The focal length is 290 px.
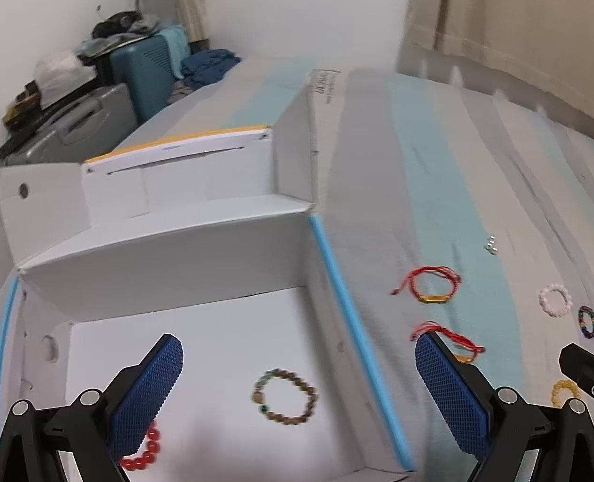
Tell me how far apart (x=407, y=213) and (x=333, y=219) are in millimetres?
128

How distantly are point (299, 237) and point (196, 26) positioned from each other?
1.12 m

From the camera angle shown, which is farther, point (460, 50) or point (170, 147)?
point (460, 50)

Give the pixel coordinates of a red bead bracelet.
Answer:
[146, 455]

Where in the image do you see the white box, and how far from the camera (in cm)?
(335,275), 22.0 cm

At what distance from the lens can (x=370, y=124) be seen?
708mm

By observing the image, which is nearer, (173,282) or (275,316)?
(173,282)

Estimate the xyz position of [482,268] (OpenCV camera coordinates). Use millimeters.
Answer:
(278, 37, 370)

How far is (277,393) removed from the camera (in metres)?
0.26

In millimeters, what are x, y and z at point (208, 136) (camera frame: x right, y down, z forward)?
(-144, -174, 442)

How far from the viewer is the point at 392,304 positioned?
0.33 metres

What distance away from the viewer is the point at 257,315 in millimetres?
321

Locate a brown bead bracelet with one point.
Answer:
(285,397)

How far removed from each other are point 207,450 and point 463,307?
1.121 feet

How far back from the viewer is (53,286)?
0.24m

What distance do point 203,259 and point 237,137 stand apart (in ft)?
0.84

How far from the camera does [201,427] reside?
0.23 m

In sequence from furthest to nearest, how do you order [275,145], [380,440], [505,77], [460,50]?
[505,77] > [460,50] > [275,145] > [380,440]

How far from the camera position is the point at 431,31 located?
2.536 ft

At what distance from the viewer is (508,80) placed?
893mm
